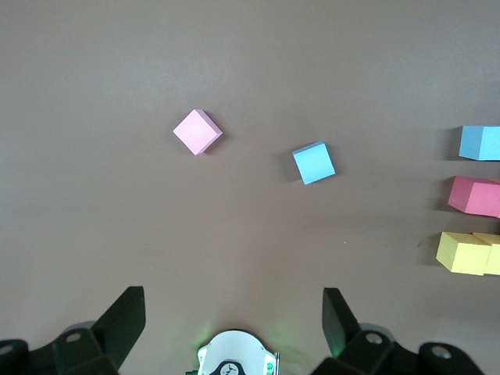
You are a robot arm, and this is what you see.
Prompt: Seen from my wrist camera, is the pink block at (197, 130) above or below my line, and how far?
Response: Up: 0.138 metres.

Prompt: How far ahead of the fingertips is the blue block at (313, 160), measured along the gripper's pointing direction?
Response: 0.400 metres.

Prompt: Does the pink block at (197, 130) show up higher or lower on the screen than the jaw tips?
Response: Higher.

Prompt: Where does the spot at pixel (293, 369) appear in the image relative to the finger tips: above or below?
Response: Below.

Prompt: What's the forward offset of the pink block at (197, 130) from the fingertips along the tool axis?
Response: 0.412 metres.

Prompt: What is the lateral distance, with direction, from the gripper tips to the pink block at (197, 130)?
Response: Left: 0.093 metres.

